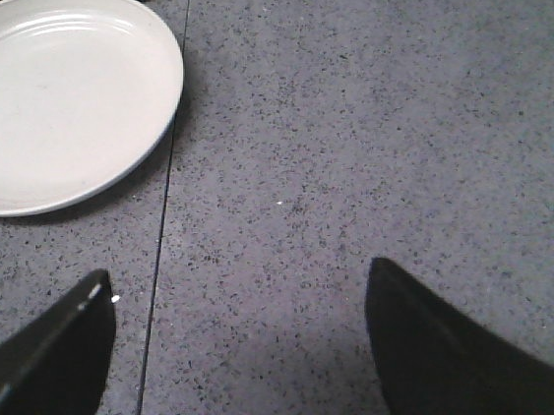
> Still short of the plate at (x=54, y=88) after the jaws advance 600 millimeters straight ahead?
No
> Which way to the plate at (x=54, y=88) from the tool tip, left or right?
left
